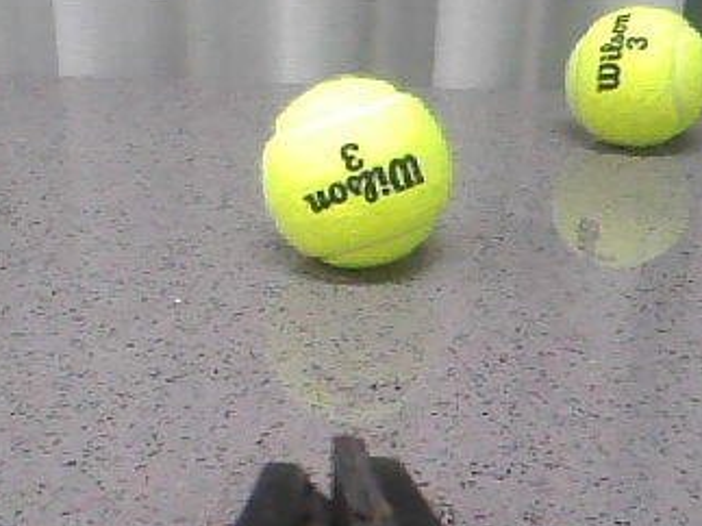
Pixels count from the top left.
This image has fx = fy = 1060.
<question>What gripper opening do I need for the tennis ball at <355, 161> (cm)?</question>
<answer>About 7 cm.</answer>
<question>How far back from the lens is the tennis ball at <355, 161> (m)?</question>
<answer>About 0.36 m.</answer>
